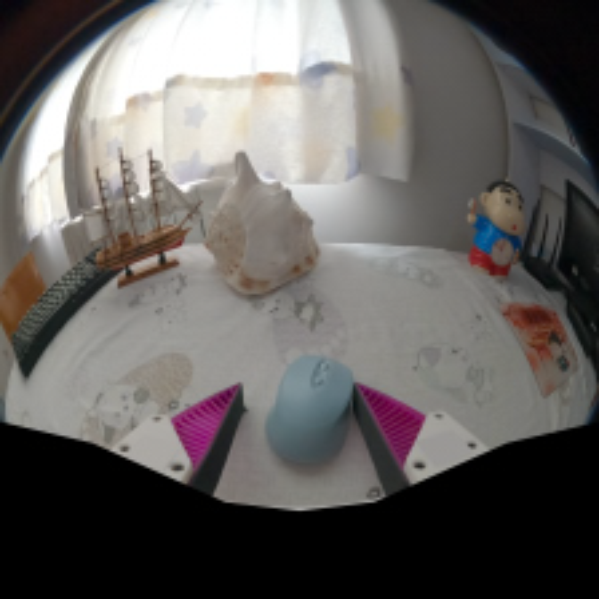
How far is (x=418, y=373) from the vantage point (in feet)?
0.71

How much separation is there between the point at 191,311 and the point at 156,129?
559 millimetres

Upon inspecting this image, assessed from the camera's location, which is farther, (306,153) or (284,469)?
(306,153)

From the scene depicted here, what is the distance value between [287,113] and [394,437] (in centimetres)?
59.0

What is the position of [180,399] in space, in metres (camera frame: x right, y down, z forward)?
(-0.112, 0.095, 0.184)

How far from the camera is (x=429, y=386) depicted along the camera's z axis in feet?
0.66

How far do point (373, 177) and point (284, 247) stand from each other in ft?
1.48

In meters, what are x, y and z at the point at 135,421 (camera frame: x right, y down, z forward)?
(-0.156, 0.116, 0.154)

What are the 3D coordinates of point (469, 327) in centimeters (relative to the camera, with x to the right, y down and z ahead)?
(24.1, 4.1, 26.6)

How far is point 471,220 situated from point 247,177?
0.45 m

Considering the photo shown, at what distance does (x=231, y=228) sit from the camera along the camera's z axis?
30.5cm

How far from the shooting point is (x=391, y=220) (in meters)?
0.65

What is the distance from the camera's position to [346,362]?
0.23m

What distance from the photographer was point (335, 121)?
389 millimetres

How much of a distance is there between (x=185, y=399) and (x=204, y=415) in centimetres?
10.1

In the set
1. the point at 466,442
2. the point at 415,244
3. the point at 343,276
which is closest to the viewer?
the point at 466,442

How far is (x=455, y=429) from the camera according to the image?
0.251ft

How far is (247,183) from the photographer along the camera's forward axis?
293 mm

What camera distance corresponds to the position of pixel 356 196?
614mm

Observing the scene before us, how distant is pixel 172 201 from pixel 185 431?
1.197 feet

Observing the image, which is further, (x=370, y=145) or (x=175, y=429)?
(x=370, y=145)

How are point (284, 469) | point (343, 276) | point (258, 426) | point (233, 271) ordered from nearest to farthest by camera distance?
point (284, 469) < point (258, 426) < point (233, 271) < point (343, 276)

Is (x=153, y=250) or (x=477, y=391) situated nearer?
(x=477, y=391)
